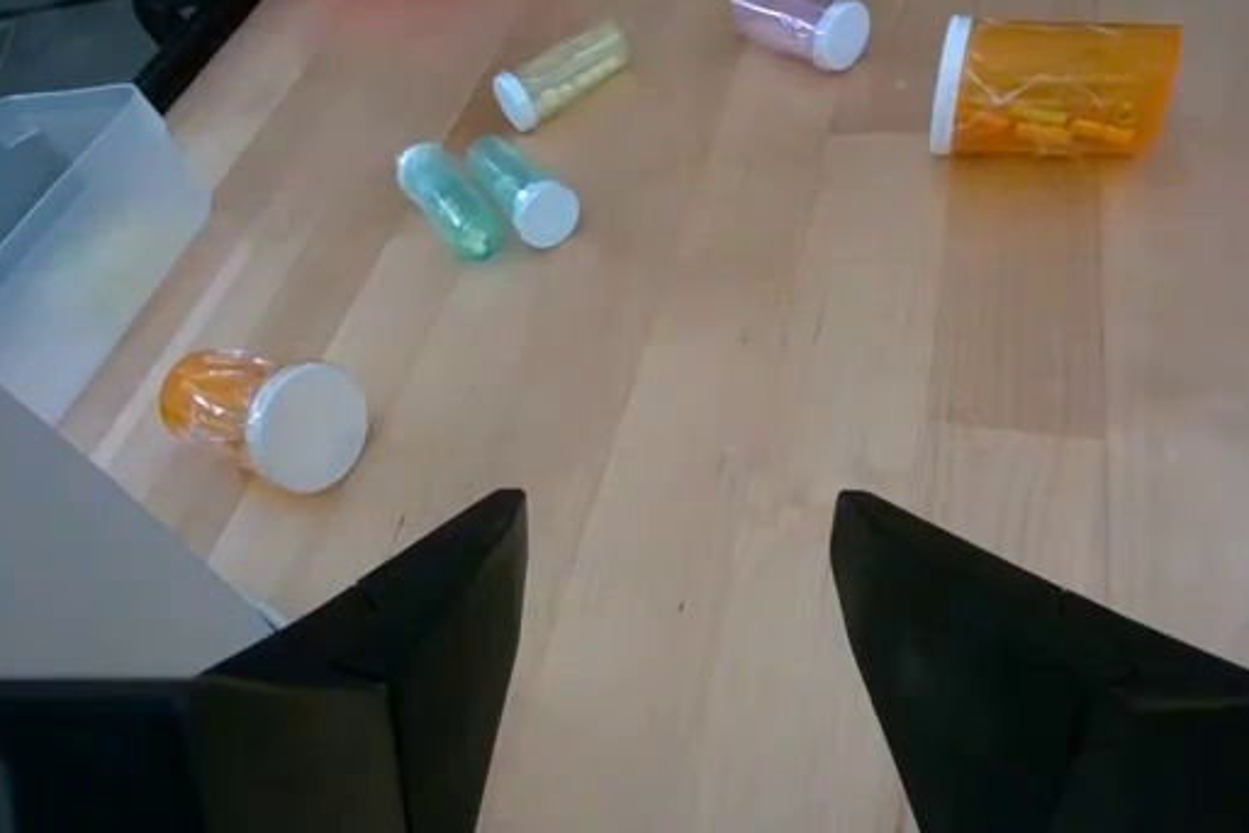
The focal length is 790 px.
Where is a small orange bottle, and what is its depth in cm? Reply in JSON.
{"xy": [276, 415], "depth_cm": 26.5}
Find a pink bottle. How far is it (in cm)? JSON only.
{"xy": [811, 28], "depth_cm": 33.4}
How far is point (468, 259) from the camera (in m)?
0.342
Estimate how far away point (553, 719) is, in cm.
22.0
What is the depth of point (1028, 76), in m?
0.260
